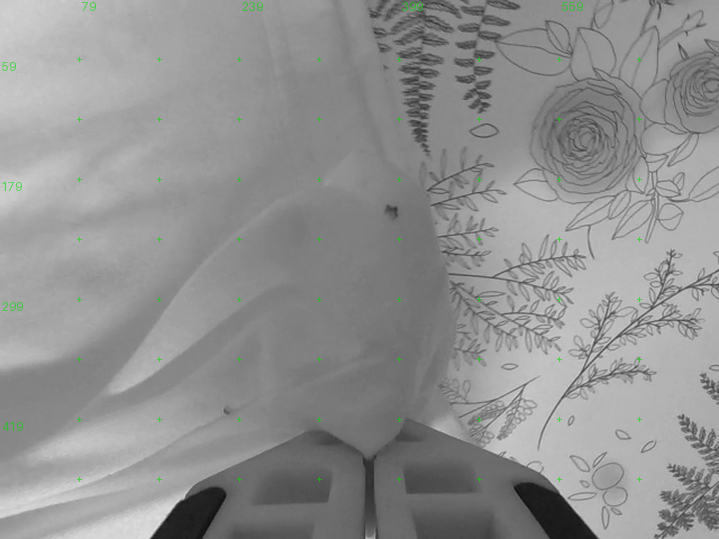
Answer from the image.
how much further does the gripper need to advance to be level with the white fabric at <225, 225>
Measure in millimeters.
About 67 mm
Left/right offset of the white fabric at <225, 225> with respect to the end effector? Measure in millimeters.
46 mm to the left
